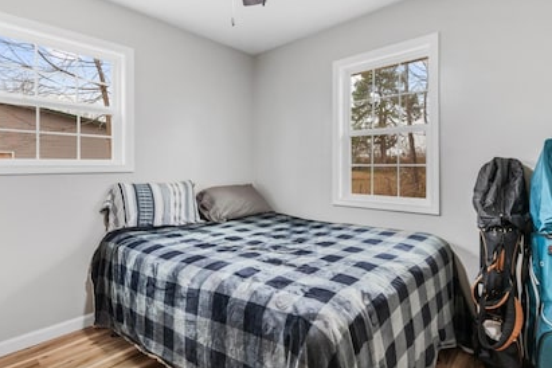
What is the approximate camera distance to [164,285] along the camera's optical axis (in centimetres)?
186

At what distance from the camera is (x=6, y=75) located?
224 centimetres

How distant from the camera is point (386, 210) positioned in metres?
2.61

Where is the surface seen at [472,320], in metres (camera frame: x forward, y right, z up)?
(2.12, 1.28, -0.88)

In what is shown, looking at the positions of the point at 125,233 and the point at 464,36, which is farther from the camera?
the point at 125,233

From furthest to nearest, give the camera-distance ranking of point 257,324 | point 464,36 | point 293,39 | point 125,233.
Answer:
point 293,39 → point 125,233 → point 464,36 → point 257,324

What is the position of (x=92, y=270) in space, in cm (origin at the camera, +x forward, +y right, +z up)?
(256, -133, -62)

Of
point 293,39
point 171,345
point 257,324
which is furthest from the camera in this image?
point 293,39

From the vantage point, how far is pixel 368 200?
2.79m

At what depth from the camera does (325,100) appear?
9.87 feet

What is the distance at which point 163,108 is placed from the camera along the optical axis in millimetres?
2944

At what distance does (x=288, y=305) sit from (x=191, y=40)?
269cm

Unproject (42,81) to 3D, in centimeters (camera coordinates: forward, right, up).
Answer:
(239, -163, 73)

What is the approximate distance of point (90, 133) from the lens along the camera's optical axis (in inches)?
105

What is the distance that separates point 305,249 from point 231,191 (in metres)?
1.37

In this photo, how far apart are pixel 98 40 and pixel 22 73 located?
1.79ft

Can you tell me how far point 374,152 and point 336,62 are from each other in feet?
2.89

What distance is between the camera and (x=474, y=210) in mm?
2109

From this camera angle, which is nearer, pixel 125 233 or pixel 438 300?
pixel 438 300

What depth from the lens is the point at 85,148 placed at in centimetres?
263

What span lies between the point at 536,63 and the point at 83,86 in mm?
3121

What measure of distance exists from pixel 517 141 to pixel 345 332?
5.39ft
